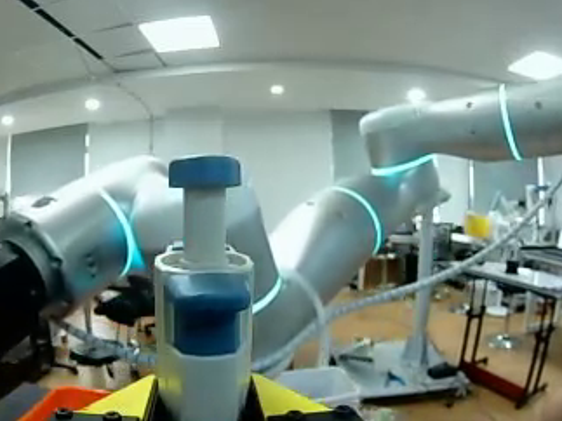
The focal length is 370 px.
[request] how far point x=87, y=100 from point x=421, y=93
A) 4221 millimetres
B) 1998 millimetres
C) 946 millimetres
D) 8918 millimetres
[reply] A) 4221 millimetres
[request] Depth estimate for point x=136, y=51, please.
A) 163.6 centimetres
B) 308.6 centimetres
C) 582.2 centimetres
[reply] B) 308.6 centimetres
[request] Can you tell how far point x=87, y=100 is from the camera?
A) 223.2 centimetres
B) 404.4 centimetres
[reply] B) 404.4 centimetres
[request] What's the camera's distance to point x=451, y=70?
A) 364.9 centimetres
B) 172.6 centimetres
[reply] A) 364.9 centimetres
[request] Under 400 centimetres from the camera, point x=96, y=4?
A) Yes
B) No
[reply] A) Yes
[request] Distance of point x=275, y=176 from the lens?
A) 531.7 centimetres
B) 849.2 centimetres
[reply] A) 531.7 centimetres
